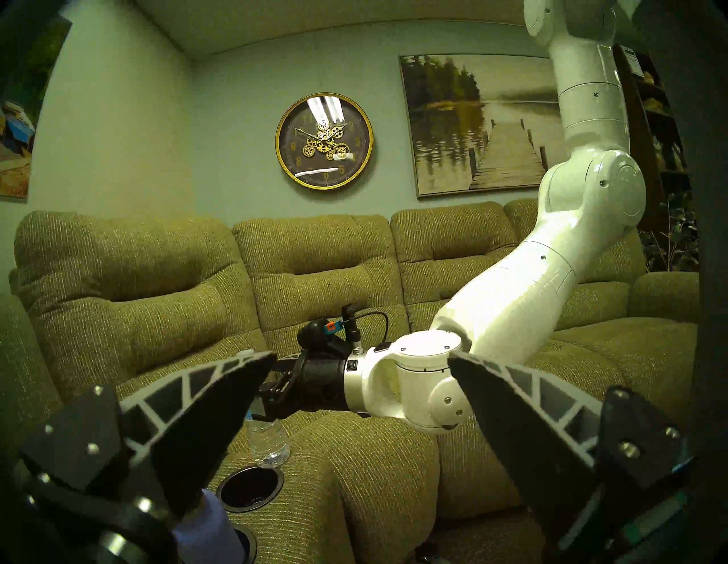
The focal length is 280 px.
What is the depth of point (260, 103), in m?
1.663
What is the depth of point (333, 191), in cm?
170.8
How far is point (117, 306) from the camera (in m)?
0.632
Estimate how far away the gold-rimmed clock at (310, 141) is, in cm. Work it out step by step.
True size ≈ 59.4 cm
Edges: (275, 141), (373, 141)
Size in the image = 373 - 275 = 98 px
Distance = focal length × true size / size in the image = 280 × 59.4 / 98 = 169.7 cm
